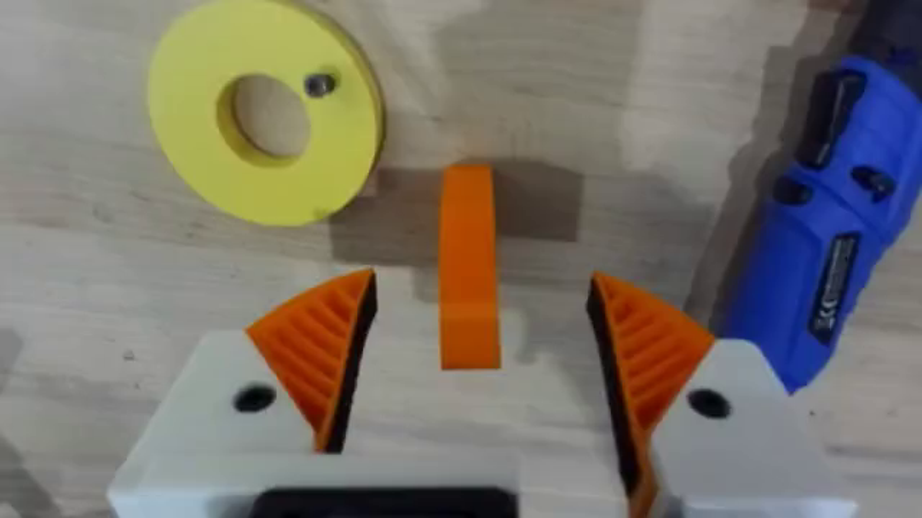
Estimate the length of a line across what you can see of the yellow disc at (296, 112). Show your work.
Real size ≈ 9.1 cm
Endpoints: (150, 112), (381, 112)
Size in the image = 381 - 150 = 231 px
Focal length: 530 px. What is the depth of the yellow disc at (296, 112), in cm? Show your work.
Distance from the camera = focal length · real size / size in the image = 530 · 9.1 / 231 = 20.9 cm
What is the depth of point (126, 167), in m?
0.233
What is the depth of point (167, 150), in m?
0.213
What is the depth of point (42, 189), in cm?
23.8
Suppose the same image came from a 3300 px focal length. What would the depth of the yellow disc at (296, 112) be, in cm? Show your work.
Distance from the camera = focal length · real size / size in the image = 3300 · 9.1 / 231 = 130.0 cm
